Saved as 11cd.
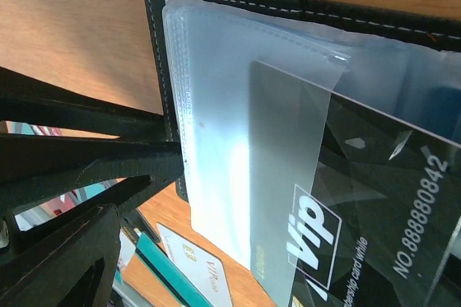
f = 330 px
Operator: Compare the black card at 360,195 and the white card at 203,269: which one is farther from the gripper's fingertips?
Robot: The white card.
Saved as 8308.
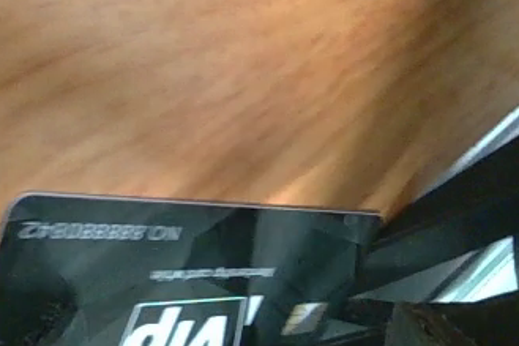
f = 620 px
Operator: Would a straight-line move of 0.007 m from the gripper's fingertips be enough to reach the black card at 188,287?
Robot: No.
